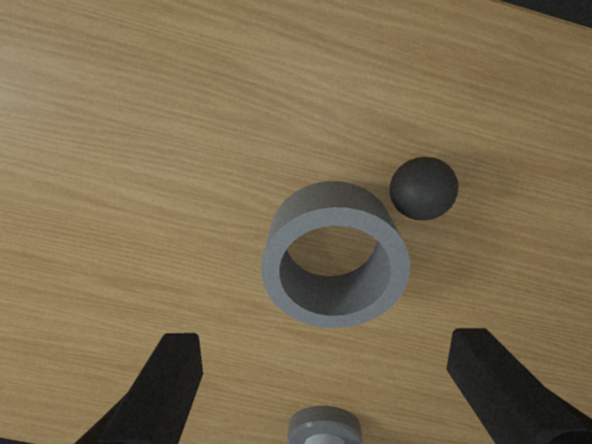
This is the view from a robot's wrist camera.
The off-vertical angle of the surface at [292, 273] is 0 degrees.
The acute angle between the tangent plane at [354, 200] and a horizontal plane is 90 degrees.
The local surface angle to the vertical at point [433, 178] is 52 degrees.
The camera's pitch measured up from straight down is 27 degrees.
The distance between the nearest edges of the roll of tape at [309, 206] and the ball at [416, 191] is 7 mm.
